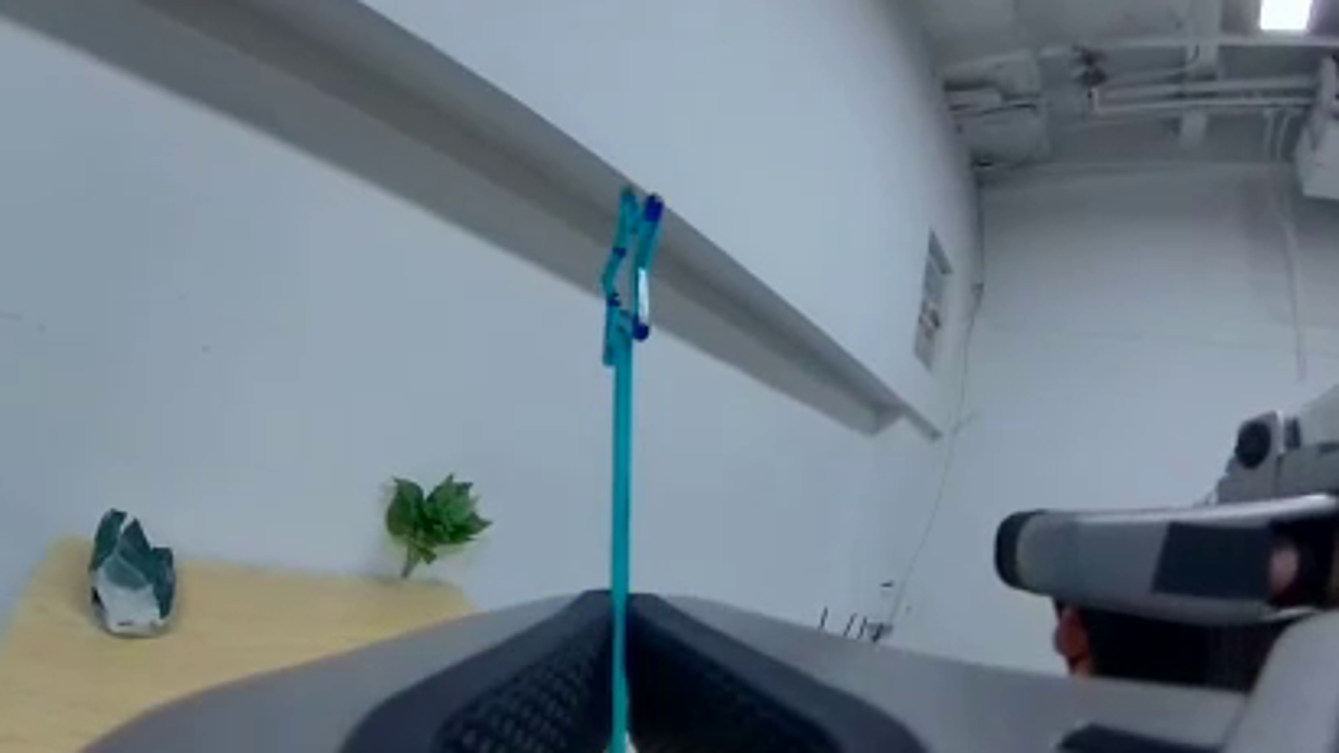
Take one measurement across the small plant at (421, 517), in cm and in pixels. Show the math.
Physical span: about 15.2 cm
Opposite edges: (391, 534), (471, 490)
Apparent span = sqrt((471 - 391)^2 + (534 - 490)^2) = 91 px
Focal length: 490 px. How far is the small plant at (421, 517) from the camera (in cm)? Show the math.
Distance = focal length * physical span / apparent span = 490 * 15.2 / 91 = 81.8 cm
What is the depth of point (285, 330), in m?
0.631
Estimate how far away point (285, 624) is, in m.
0.515
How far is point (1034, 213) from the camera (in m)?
2.408
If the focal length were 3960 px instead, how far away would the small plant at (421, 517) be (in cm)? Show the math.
Distance = focal length * physical span / apparent span = 3960 * 15.2 / 91 = 661.5 cm
